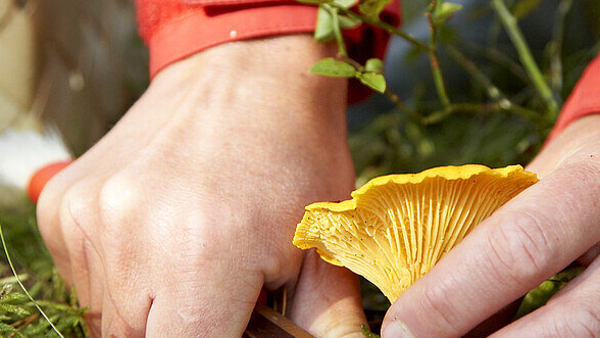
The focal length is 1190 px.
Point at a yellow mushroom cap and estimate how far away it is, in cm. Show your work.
Position in the image: (407, 221)
Endpoints: (297, 247), (538, 178)
Size in pixels = √((538 - 297)² + (247 - 178)²) = 251 px
Actual size ≈ 6.5 cm
Depth = focal length · actual size / size in pixels = 1190 · 6.5 / 251 = 30.8 cm
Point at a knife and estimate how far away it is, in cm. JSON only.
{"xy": [262, 326], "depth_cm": 32.9}
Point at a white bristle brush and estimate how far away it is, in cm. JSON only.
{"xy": [20, 158], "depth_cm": 38.2}
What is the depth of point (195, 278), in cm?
31.3
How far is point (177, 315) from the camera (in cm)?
31.3
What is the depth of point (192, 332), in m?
0.31
